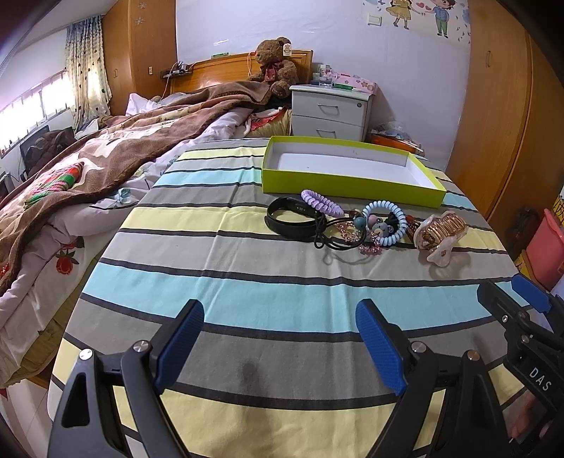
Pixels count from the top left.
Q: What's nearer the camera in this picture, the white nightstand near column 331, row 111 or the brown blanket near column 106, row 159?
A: the brown blanket
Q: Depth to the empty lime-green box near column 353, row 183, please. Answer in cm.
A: 26.2 centimetres
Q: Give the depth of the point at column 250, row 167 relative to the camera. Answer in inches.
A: 13.4 inches
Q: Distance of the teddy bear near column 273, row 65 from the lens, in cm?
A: 97.8 centimetres
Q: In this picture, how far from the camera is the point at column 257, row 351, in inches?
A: 5.6 inches
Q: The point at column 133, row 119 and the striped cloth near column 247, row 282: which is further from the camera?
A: the point at column 133, row 119
